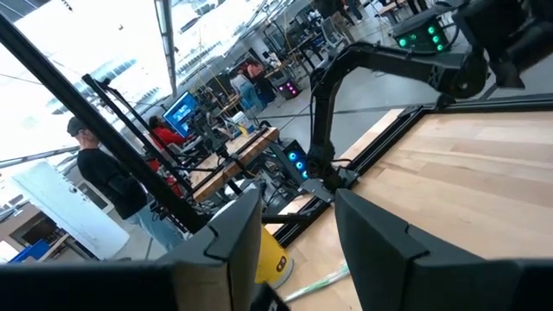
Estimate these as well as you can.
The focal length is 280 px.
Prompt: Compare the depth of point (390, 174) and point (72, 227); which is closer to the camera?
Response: Pretty sure it's point (390, 174).

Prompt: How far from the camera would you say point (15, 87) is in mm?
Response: That's 3490 mm.

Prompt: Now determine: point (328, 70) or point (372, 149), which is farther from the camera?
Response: point (372, 149)

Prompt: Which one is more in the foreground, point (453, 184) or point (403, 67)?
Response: Point (403, 67) sits closer.

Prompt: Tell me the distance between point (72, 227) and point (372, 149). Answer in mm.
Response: 5768 mm or so.

